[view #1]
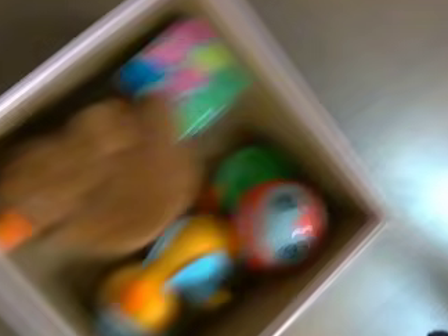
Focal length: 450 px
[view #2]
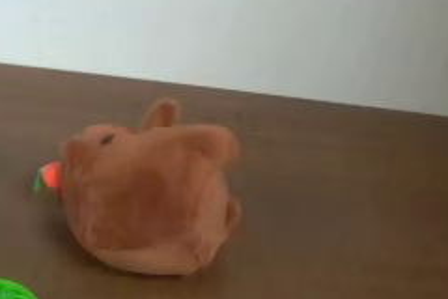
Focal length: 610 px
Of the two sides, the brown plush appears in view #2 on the left.
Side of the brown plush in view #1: left.
